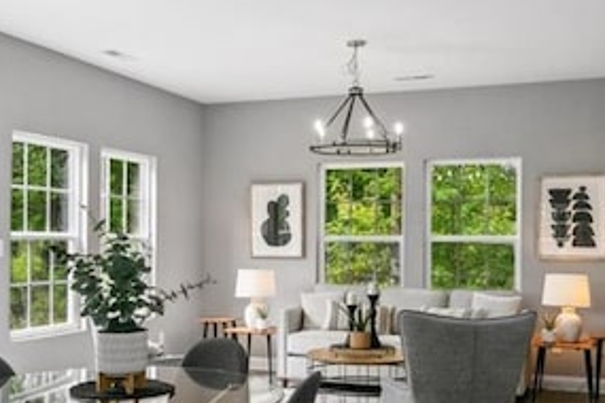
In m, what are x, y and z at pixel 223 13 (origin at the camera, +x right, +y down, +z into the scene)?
(-0.49, -1.15, 5.03)

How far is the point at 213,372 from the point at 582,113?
4846 millimetres

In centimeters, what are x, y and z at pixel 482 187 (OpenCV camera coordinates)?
(164, -12, 739)

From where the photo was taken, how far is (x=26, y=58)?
18.7 feet

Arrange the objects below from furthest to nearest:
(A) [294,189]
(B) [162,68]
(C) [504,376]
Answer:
(A) [294,189] > (B) [162,68] > (C) [504,376]

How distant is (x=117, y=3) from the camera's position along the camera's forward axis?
189 inches

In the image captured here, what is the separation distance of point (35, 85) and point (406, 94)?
3.44 metres

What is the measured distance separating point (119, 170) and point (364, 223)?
2362 millimetres

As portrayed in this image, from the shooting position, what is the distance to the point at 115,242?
117 inches

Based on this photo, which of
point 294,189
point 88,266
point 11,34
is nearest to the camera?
point 88,266

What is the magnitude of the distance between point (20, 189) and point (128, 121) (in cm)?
151

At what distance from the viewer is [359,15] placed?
5070 millimetres

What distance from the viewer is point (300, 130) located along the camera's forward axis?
7.97 m

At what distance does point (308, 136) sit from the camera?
7902 mm

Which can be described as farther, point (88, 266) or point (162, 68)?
point (162, 68)

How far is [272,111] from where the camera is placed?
808cm

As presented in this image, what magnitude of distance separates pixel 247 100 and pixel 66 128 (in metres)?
2.40

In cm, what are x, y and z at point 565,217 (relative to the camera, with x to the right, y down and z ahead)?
(227, 14, 702)

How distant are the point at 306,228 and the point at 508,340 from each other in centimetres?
403

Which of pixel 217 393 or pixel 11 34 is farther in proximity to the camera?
pixel 11 34

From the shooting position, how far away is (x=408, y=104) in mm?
7606

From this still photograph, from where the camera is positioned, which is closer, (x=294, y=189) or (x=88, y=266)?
(x=88, y=266)

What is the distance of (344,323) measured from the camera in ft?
23.1
